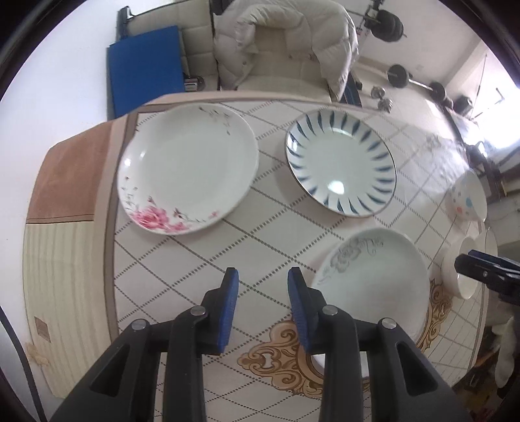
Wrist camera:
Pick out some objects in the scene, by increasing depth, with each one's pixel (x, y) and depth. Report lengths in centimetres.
- white floral plate: [376, 274]; 23.5 cm
- white floral plate: [185, 168]; 28.5 cm
- white floral plate: [343, 163]; 29.9 cm
- silver dumbbell: [385, 104]; 117.3 cm

